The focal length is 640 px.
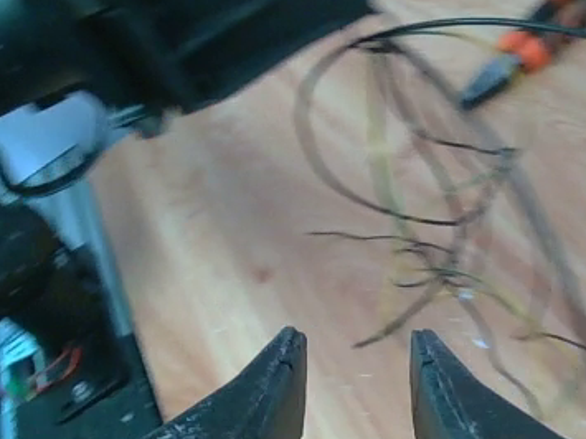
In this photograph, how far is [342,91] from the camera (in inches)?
25.85

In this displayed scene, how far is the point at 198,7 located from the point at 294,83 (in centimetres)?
47.8

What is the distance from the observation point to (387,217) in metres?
0.51

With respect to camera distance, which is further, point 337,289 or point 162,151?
point 162,151

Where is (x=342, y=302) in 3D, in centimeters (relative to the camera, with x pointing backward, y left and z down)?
(-47.2, -3.7, 6.2)

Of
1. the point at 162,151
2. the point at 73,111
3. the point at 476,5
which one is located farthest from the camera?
the point at 73,111

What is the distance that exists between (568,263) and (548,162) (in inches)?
3.83

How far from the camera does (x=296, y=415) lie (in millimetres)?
127

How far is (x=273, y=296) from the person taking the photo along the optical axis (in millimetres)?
510

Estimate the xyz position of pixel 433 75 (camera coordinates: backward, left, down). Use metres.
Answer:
(-0.590, -0.130, -0.133)

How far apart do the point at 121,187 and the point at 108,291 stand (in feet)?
0.52

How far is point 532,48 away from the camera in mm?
537

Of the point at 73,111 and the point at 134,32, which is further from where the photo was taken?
the point at 73,111

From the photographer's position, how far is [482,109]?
54.4 centimetres

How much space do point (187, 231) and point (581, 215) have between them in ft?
1.16

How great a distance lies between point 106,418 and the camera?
1.661ft

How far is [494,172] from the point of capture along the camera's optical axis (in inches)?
19.30

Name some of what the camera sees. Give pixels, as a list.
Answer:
- wires (433, 180)
